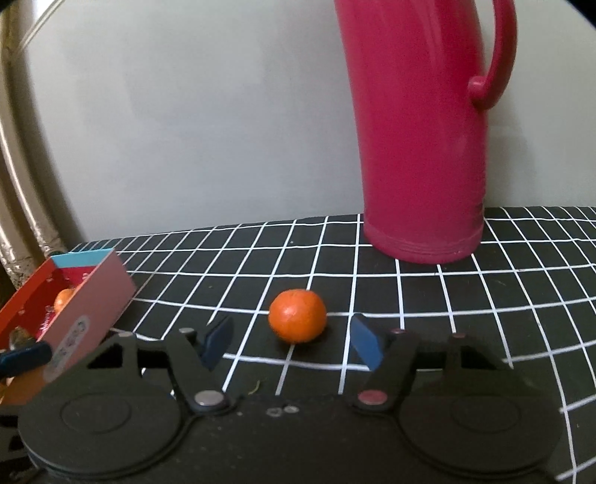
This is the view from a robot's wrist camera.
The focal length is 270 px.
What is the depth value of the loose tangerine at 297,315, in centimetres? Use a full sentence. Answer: The loose tangerine at 297,315 has a depth from the camera of 17 cm.
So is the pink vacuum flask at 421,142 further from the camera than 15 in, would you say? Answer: No.
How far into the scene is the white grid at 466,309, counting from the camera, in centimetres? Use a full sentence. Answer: The white grid at 466,309 appears at a camera distance of 18 cm.
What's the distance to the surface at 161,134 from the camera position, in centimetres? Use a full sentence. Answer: Seen from the camera, the surface at 161,134 lies at a depth of 36 cm.
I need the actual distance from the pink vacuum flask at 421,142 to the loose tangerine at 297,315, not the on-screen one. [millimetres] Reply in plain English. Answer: Straight-line distance, the pink vacuum flask at 421,142 to the loose tangerine at 297,315: 156 mm.
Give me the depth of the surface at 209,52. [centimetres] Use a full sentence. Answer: The surface at 209,52 appears at a camera distance of 28 cm.
